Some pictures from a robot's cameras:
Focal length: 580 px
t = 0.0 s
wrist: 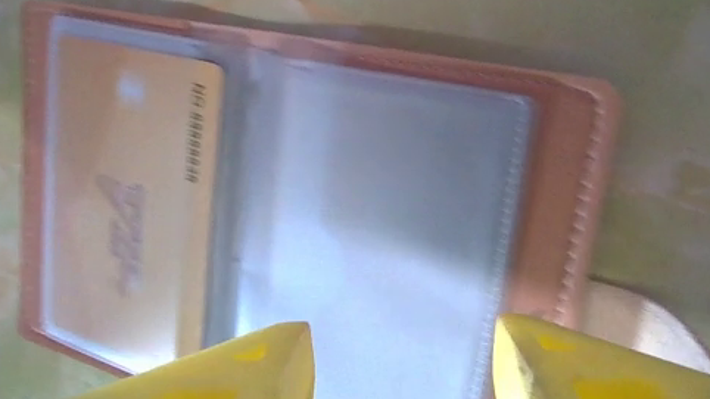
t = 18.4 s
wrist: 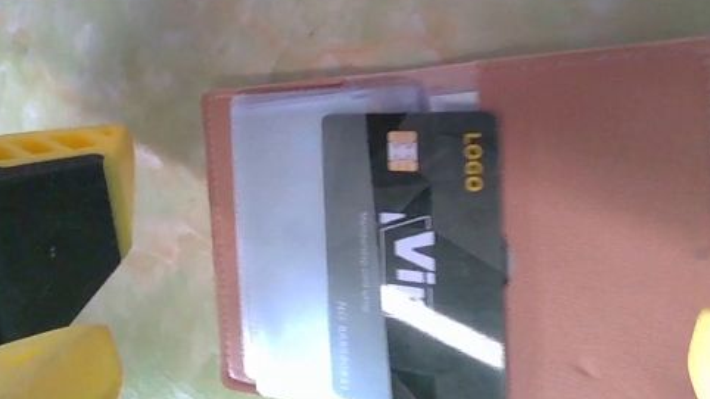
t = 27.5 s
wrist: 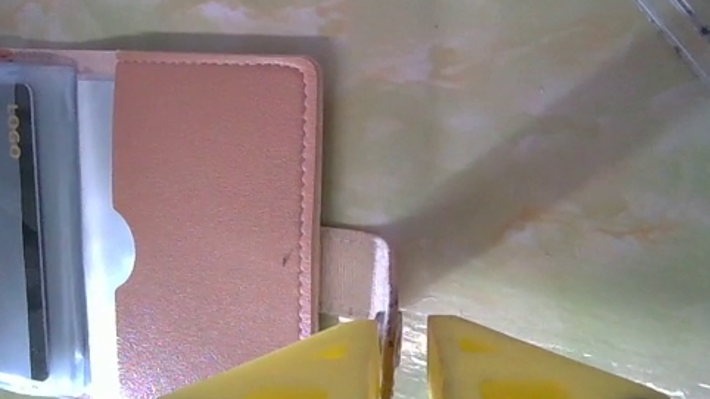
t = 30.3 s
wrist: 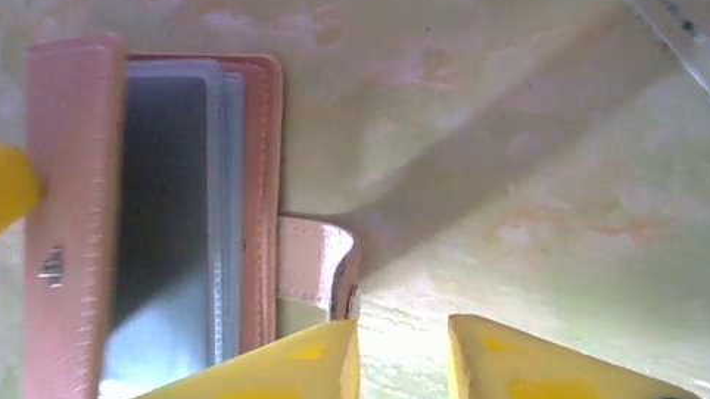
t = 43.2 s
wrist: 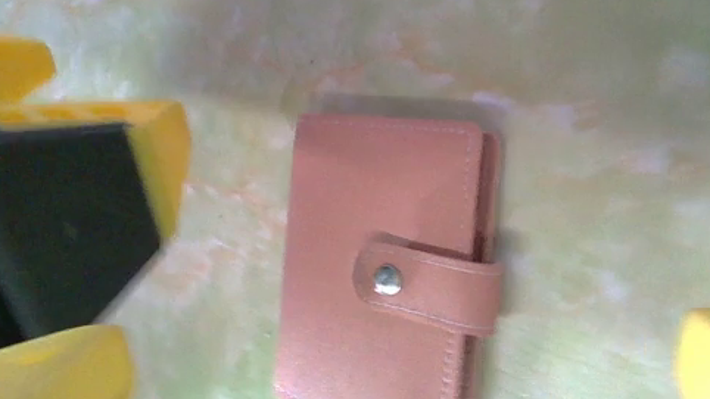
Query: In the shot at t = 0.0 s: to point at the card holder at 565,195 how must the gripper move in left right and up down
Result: Just 34 millimetres to the right and 8 millimetres up.
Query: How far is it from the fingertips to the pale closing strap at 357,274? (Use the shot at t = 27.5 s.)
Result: It measures 47 millimetres.
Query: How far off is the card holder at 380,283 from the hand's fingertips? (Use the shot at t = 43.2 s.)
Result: Distance is 96 millimetres.
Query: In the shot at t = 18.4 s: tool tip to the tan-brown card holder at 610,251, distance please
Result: roughly 74 millimetres
